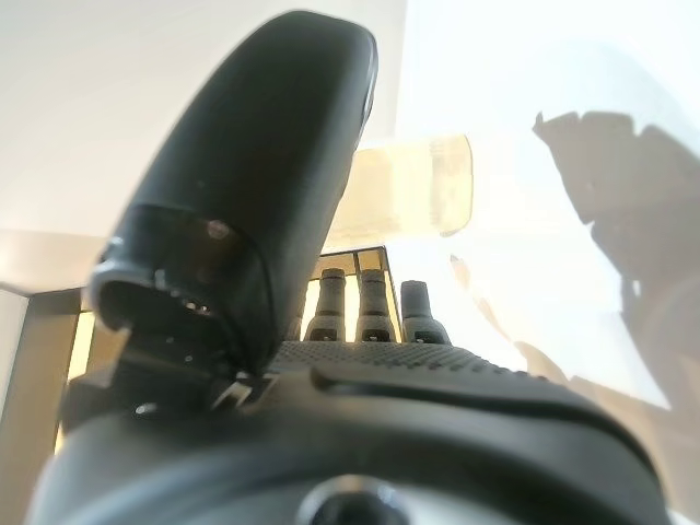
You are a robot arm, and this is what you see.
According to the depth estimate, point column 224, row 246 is 5.3cm from the camera.
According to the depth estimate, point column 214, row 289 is 5.2cm from the camera.
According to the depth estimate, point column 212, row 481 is 5.1cm from the camera.
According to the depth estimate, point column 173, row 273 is 5.2cm from the camera.
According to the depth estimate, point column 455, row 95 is 17.5cm from the camera.
